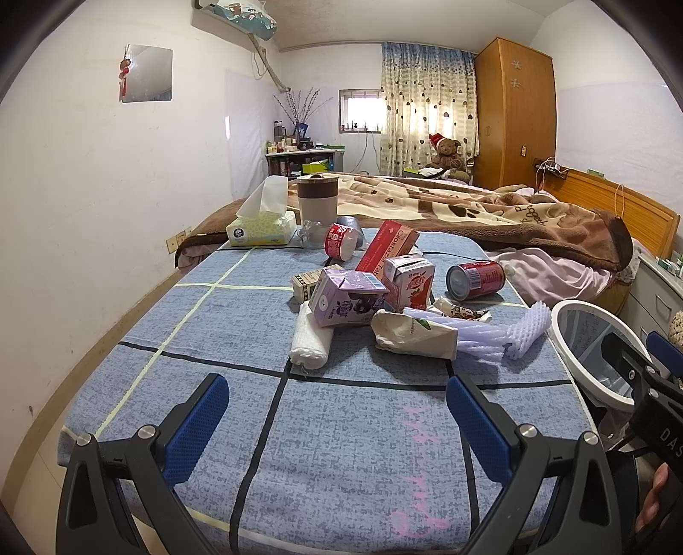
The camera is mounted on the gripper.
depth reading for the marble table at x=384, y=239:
Marble table not visible
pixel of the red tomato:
Not in frame
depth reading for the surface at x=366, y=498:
14 centimetres
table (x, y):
x=341, y=427
